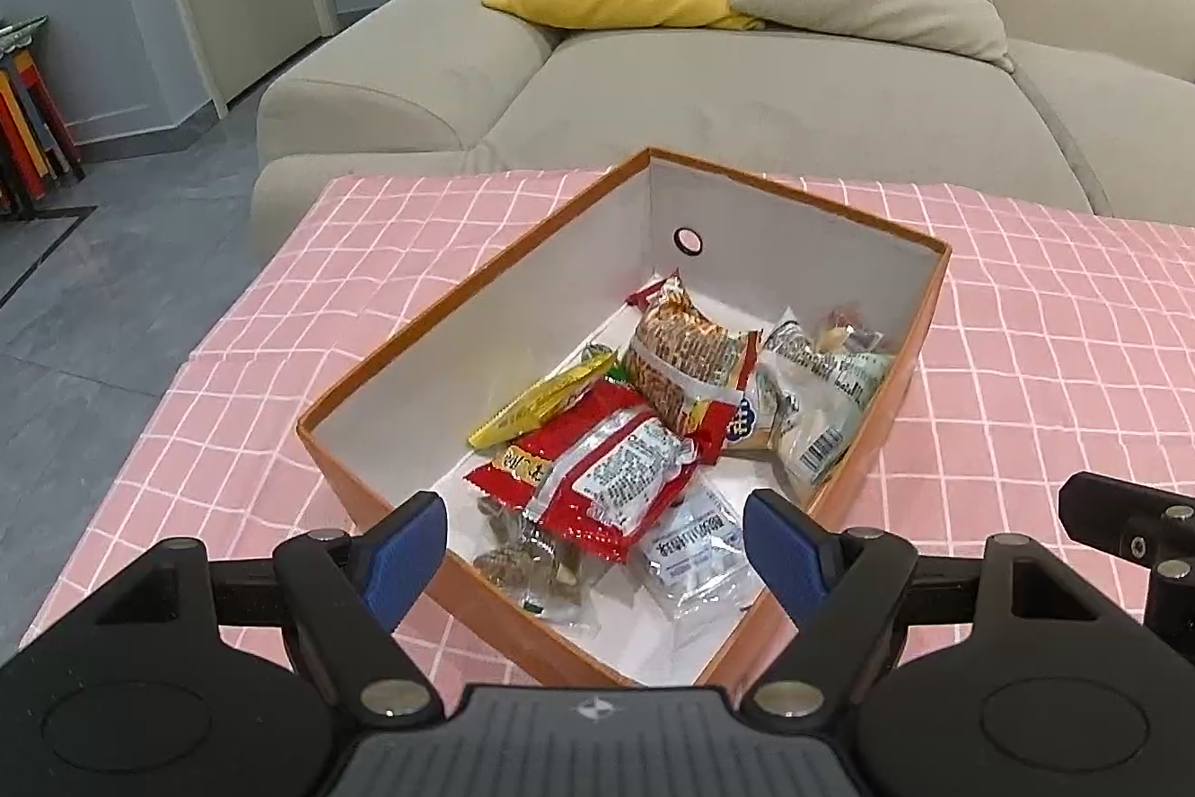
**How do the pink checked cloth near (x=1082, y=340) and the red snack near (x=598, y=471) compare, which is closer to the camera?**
The red snack.

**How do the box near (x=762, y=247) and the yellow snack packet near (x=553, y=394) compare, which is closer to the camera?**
The yellow snack packet.

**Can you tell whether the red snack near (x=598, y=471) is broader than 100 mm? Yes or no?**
No.

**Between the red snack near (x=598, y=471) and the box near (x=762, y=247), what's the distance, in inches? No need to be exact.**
8 in.

